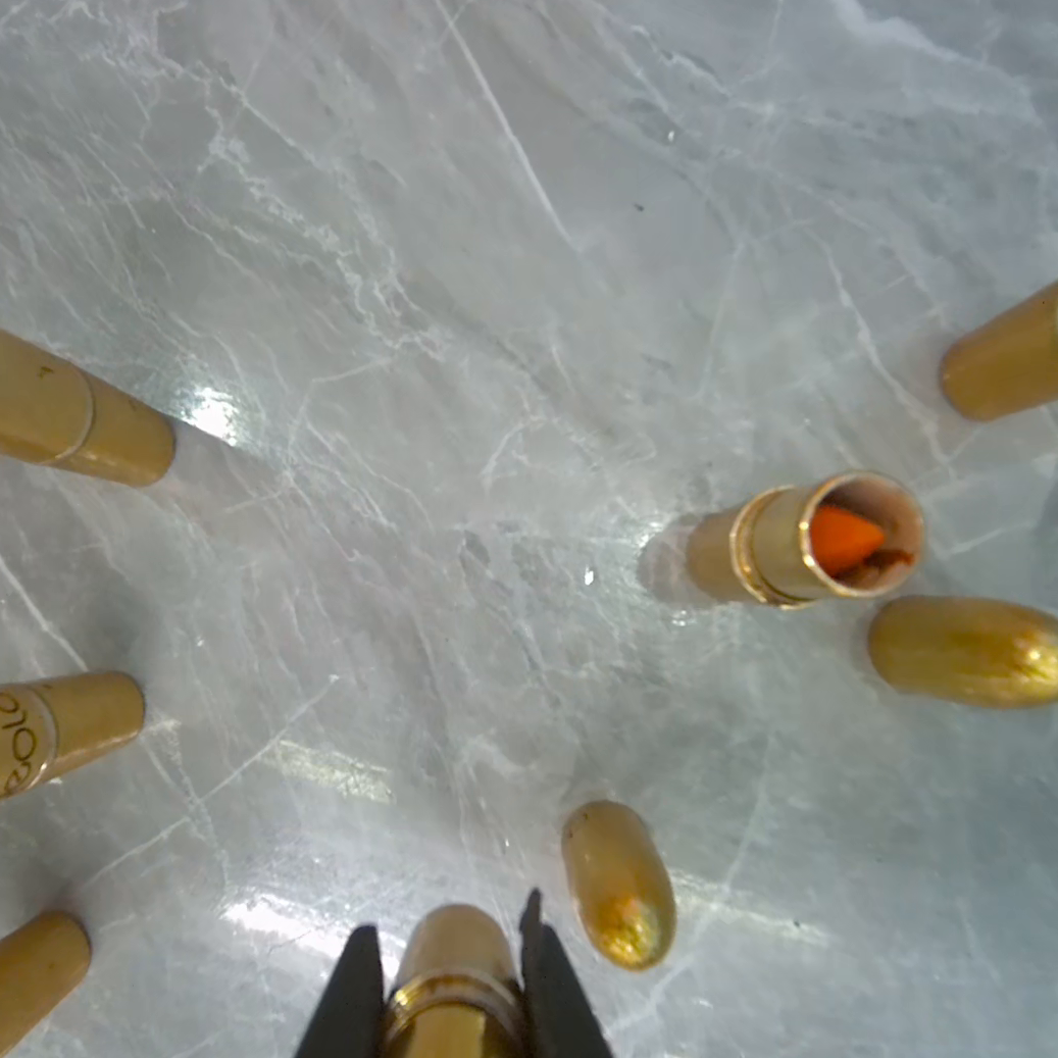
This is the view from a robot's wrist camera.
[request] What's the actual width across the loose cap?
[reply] 17 mm.
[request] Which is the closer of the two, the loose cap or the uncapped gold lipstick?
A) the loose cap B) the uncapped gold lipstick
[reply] B) the uncapped gold lipstick
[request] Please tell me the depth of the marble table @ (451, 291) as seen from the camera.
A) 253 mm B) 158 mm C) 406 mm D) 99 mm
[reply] B) 158 mm
